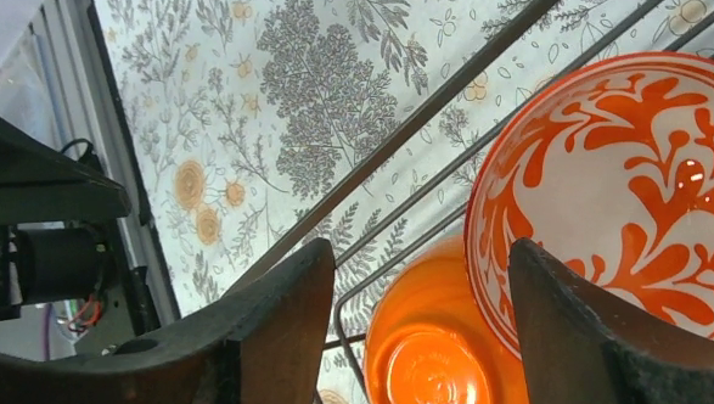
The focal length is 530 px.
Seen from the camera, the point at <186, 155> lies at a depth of 44.4 cm.
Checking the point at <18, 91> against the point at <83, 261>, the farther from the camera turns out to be the point at <18, 91>.
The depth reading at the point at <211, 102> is 42.7 cm.
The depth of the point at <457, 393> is 19.9 cm.
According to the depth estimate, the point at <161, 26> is 47.3 cm from the camera.
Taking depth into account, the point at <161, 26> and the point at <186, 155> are 12.2 cm apart.
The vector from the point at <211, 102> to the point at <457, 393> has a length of 31.3 cm.
